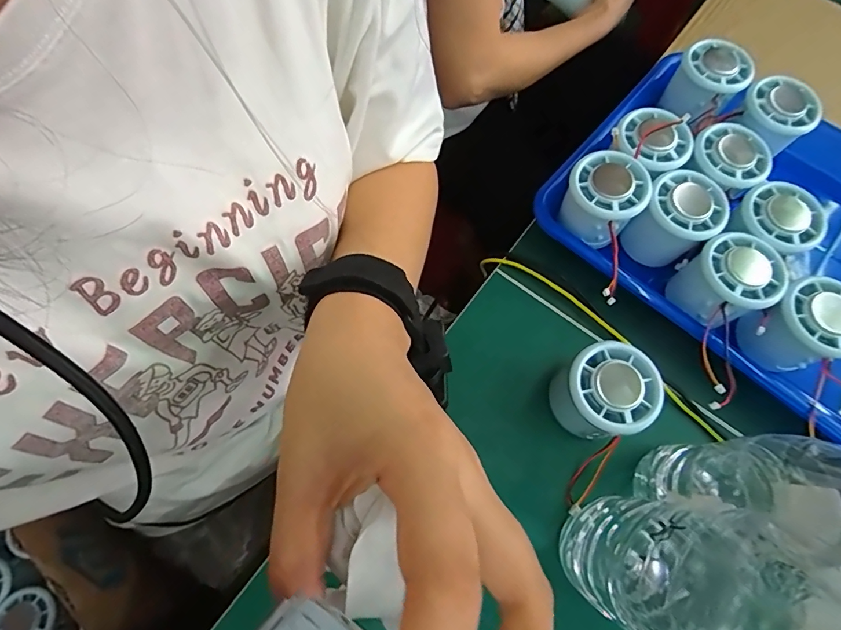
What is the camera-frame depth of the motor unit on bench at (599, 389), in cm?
29.8
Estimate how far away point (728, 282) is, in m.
0.297
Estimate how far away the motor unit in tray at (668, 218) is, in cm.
34.1
